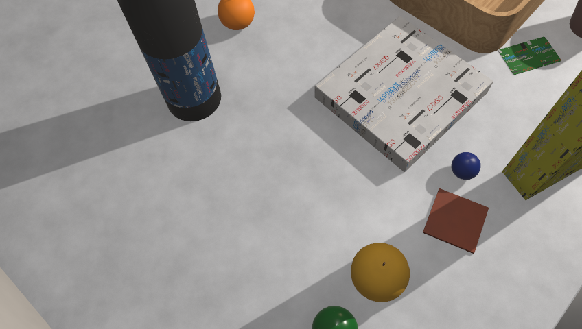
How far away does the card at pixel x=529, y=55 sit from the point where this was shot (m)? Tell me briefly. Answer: About 0.815 m.
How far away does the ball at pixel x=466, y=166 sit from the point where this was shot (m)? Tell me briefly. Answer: About 0.692 m.
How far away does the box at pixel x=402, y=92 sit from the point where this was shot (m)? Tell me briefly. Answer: About 0.755 m.
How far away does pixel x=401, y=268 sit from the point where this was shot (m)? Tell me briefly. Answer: About 0.606 m.
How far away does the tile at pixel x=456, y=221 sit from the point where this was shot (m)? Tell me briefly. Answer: About 0.691 m.
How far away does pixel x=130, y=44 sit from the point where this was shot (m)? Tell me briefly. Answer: About 0.860 m.
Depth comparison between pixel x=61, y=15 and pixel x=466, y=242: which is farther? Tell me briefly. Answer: Pixel x=61, y=15.
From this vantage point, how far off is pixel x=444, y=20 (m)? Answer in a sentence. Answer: The camera is 0.821 m from pixel x=444, y=20.
